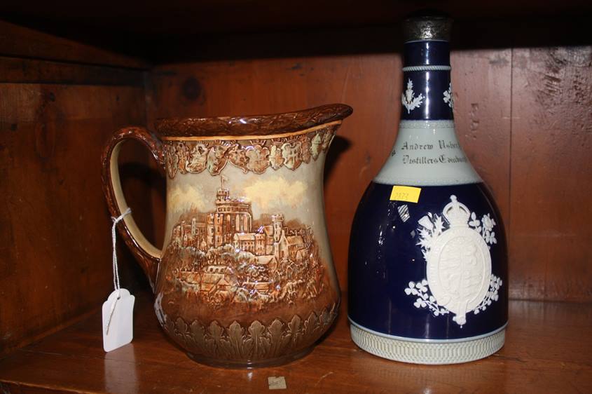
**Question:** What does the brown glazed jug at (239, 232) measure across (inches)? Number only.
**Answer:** 7.0

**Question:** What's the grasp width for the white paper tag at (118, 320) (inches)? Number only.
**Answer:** 0.9

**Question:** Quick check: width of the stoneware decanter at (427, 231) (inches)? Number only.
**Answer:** 4.4

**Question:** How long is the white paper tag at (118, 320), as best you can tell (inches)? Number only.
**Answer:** 1.9

